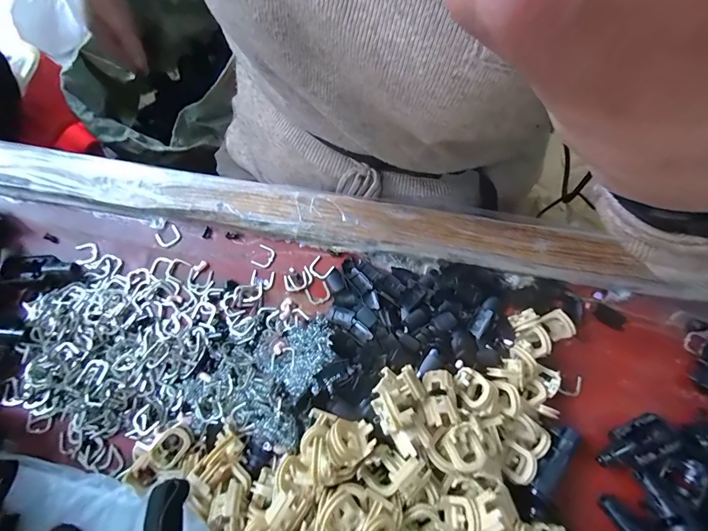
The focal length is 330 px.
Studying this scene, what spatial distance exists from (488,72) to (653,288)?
241mm

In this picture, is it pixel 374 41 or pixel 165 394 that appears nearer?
pixel 374 41

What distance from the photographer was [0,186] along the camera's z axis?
30.6 cm

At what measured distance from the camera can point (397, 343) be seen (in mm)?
257

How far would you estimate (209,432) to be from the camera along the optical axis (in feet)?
0.813

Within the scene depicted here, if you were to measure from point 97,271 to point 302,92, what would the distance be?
0.787ft

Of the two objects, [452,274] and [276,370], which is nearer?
[276,370]

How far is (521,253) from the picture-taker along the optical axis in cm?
27.9

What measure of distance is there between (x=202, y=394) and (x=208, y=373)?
0.052 ft

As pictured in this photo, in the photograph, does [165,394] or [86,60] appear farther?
[86,60]

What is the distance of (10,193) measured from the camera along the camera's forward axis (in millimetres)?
309

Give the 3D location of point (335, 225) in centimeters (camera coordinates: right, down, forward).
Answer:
(-1.6, -3.5, 28.9)

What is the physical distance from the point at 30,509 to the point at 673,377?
490 mm

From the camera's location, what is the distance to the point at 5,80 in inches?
22.27

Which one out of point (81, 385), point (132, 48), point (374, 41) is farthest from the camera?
point (132, 48)

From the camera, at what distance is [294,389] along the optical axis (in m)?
0.247

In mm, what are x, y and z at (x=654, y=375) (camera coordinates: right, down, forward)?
(237, 86, 264)

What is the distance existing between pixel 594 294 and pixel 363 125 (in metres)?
0.239

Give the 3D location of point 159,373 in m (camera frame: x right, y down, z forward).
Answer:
(-0.150, 0.084, 0.259)

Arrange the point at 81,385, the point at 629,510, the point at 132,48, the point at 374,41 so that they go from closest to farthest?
the point at 374,41 → the point at 629,510 → the point at 81,385 → the point at 132,48

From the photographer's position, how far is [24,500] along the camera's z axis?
238mm

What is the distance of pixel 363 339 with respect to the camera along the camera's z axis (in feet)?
0.869

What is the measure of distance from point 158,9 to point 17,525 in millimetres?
596
